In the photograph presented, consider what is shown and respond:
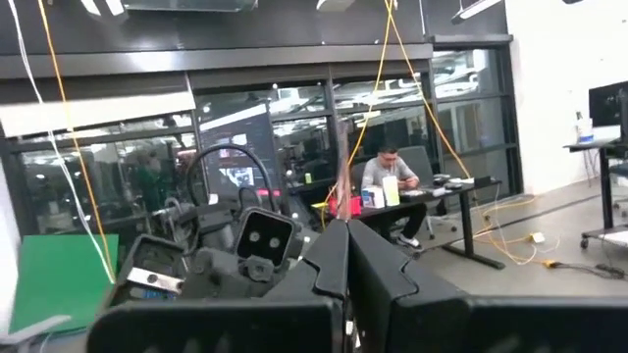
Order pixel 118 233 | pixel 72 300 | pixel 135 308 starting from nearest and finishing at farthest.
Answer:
pixel 135 308, pixel 72 300, pixel 118 233

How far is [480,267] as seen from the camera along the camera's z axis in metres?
2.956

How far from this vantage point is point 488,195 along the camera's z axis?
478.3 centimetres

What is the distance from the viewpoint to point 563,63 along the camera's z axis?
469.6cm

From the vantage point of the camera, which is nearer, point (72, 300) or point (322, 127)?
point (72, 300)

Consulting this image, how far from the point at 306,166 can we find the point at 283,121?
0.607 metres

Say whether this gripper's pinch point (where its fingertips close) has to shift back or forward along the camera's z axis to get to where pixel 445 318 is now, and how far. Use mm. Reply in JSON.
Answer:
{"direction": "back", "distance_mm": 69}

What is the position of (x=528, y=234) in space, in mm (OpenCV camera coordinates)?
(2307, 640, 3486)

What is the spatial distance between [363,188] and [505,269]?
1538 mm

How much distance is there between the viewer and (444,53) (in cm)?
457.9

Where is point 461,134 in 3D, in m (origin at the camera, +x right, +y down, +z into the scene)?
(2.113, -0.629, 4.720)

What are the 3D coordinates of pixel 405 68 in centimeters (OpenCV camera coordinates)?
(113.5, -144.0, 418.8)

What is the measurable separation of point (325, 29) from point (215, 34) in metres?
1.231

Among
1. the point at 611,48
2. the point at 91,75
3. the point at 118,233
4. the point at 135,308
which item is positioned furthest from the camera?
the point at 611,48

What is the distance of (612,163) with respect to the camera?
2986 millimetres

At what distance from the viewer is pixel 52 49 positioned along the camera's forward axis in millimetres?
2693

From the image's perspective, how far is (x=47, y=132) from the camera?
290.6 cm

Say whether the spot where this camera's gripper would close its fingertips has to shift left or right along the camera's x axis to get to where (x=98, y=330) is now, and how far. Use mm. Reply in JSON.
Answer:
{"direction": "left", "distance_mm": 35}

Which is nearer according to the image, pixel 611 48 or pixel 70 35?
pixel 70 35

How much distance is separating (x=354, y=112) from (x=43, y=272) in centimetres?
352.7

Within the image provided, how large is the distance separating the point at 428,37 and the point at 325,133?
77.15 inches

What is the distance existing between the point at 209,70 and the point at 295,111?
1.049m

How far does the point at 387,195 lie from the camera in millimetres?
2524

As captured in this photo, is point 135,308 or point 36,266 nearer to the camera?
point 135,308

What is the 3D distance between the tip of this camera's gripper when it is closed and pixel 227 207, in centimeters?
25.5

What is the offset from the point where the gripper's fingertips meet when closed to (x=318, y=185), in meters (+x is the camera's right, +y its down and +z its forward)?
(-0.027, 0.089, 3.805)

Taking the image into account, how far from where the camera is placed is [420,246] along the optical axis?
11.615ft
